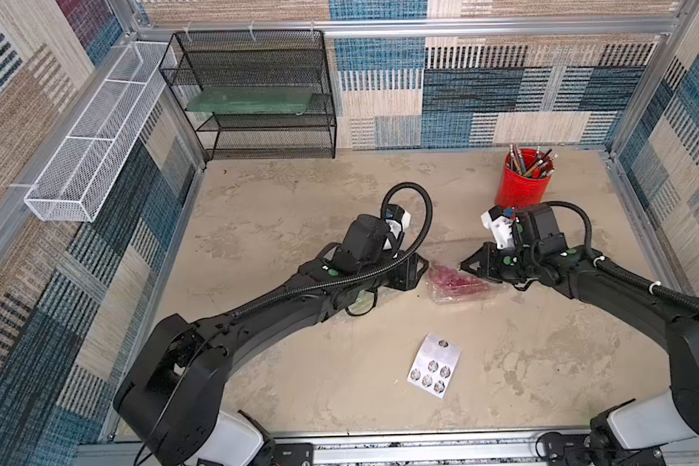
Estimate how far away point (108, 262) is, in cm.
87.0
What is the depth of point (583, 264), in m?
0.64
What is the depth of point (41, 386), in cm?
70.0
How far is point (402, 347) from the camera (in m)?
0.88
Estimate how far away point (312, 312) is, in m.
0.57
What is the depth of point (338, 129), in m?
1.19
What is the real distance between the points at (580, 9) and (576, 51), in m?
0.11
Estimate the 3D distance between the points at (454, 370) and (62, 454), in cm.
69.7
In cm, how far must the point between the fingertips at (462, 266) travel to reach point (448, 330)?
14.1
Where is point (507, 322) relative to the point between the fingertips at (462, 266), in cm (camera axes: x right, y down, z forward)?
10.0, 12.4, 3.0
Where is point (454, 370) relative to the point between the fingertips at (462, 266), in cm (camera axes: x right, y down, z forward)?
-2.2, 19.2, -5.0
